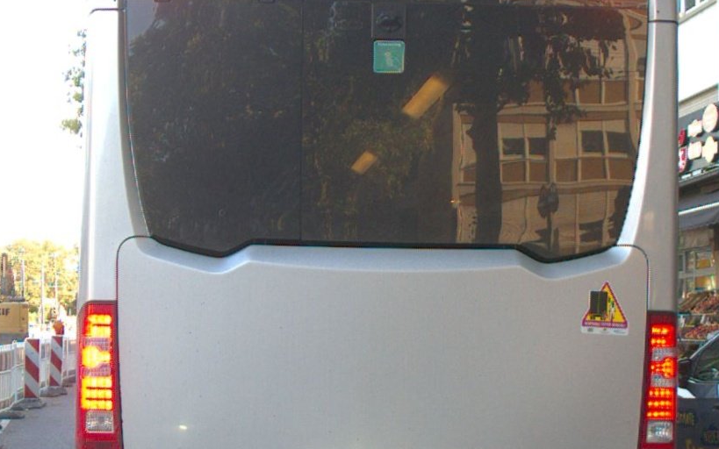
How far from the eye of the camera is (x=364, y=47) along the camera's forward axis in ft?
19.0

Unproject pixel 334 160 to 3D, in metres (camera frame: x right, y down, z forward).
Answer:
(-0.10, -0.25, 5.76)

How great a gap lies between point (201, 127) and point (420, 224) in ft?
3.14

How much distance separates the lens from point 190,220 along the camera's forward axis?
558 centimetres

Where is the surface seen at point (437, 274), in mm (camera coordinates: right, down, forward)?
(313, 190, 5770)

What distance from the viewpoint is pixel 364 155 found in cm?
578

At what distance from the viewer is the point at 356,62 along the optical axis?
5785mm

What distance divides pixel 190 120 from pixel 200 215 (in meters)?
0.39

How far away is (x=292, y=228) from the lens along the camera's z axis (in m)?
5.73

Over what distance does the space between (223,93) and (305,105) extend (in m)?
0.34

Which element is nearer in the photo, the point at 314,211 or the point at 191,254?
the point at 314,211

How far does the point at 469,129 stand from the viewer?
5817 millimetres

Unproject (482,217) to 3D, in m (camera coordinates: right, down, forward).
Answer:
(0.49, -0.02, 5.76)

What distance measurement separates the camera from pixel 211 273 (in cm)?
567

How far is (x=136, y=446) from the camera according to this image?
18.4 ft

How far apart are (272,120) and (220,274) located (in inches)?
24.7

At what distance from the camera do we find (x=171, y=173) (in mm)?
5717

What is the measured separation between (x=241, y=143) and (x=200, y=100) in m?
0.23

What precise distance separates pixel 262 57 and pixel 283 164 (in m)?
0.42
